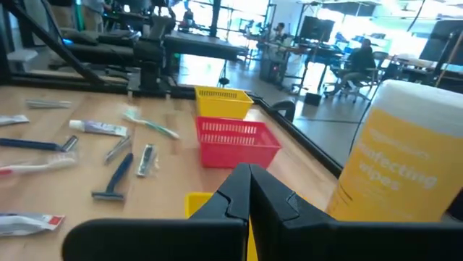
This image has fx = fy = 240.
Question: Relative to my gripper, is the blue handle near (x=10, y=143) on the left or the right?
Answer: left

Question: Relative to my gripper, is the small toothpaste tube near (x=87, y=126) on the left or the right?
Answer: left

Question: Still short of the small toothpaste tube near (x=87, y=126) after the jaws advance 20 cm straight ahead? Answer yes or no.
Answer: Yes.

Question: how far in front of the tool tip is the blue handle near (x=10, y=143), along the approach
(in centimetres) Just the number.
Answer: 24.6

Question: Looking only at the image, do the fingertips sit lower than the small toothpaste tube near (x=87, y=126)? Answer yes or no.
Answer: Yes.

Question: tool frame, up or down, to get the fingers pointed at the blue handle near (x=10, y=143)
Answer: down

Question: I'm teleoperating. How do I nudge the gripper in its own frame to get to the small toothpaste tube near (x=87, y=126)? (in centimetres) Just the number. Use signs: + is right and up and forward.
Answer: (-28.3, -9.3, 32.7)

